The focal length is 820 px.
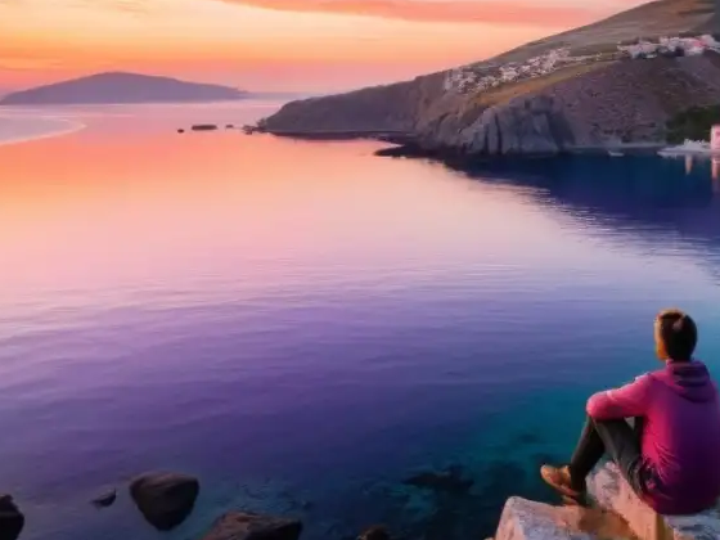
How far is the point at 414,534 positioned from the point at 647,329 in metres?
30.5

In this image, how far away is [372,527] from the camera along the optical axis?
86.5 ft

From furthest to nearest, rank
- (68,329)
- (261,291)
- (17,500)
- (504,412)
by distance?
(261,291) > (68,329) > (504,412) > (17,500)

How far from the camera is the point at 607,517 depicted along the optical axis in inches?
491

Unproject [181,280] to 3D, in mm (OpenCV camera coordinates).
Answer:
(-13552, 783, 63639)

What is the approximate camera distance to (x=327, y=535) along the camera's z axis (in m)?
26.4

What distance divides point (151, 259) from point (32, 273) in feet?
32.0

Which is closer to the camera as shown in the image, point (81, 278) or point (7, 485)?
point (7, 485)

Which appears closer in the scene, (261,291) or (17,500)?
(17,500)

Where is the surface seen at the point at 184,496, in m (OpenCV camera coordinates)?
(-5.88, 7.61, 28.59)

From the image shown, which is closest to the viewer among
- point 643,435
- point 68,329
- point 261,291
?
point 643,435

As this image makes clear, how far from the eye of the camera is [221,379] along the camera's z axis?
4182 centimetres

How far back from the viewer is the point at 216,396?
39589 millimetres

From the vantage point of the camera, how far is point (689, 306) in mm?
56553

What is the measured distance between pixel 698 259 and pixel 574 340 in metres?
31.4

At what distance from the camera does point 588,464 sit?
1191 centimetres

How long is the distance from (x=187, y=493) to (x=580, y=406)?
61.2 feet

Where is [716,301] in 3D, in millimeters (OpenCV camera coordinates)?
(25809, 2285, 58541)

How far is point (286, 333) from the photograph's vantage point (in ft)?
164

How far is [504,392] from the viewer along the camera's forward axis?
1570 inches

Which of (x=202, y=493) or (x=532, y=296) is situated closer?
(x=202, y=493)

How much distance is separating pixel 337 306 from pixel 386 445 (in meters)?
23.5

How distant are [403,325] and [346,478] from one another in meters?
21.7
